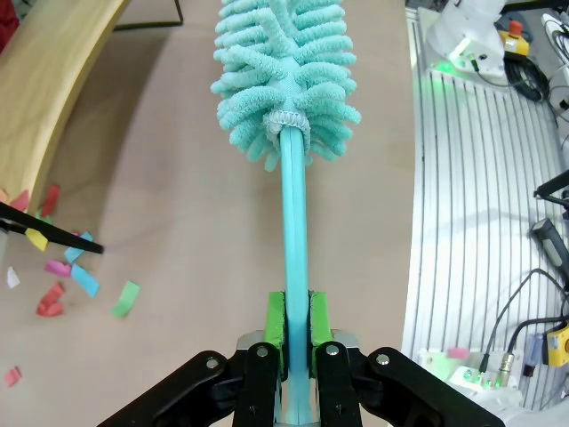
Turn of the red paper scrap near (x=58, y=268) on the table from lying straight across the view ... 8 degrees
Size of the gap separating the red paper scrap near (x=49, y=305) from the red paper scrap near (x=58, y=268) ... 10 mm
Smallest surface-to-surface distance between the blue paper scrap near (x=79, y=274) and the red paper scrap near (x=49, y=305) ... 22 mm
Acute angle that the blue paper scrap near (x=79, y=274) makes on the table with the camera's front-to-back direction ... 61 degrees
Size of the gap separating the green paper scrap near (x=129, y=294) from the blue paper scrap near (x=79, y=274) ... 33 mm
